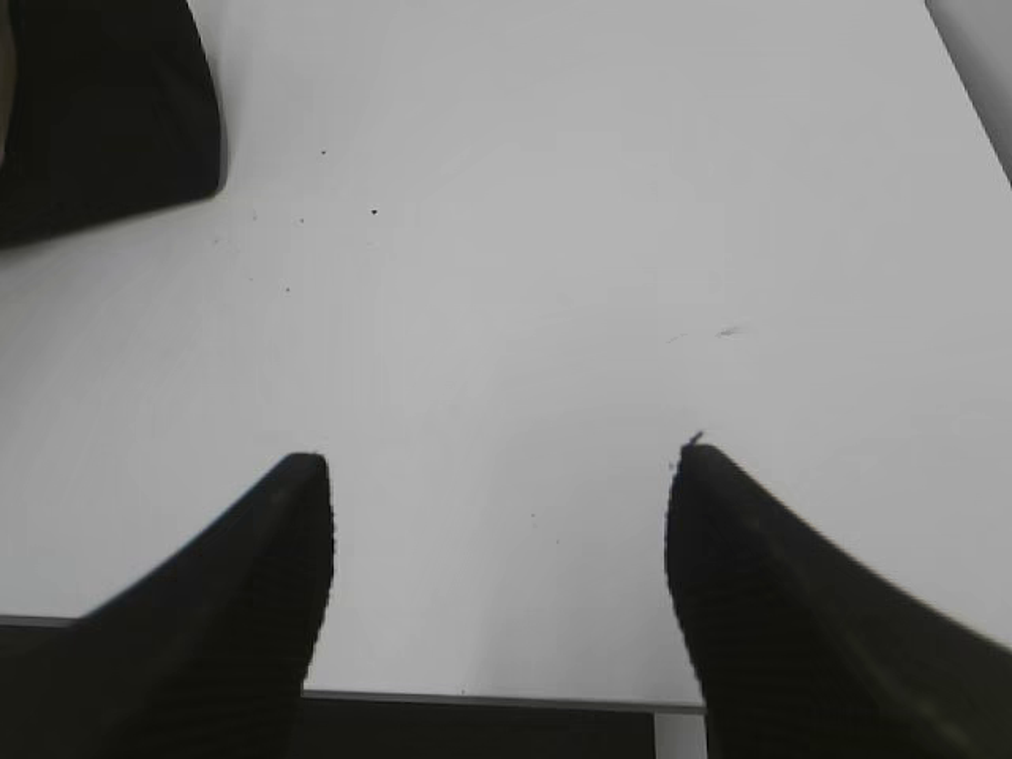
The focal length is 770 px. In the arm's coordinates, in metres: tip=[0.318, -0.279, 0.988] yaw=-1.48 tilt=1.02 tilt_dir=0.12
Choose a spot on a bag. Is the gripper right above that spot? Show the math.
Bag: at (103, 111)
Going straight down, the gripper lands at: (522, 738)
Error right in the picture: about -0.231 m
Error up in the picture: about 0.326 m
Picture right, in the arm's axes = (cos(yaw), sin(yaw)) = (cos(-1.48), sin(-1.48)) = (0.091, -0.996)
Picture up, in the arm's axes = (-sin(yaw), cos(yaw)) = (0.996, 0.091)
Move = error right * picture right + error up * picture up = -0.231 * (0.091, -0.996) + 0.326 * (0.996, 0.091) = (0.304, 0.260) m
Target = tip + move = (0.318, -0.279) + (0.304, 0.260) = (0.622, -0.019) m
Length of the move = sqrt(0.304^2 + 0.260^2) = 0.400 m
Lined up (within 0.02 m)? 0.400 >= 0.02, so no
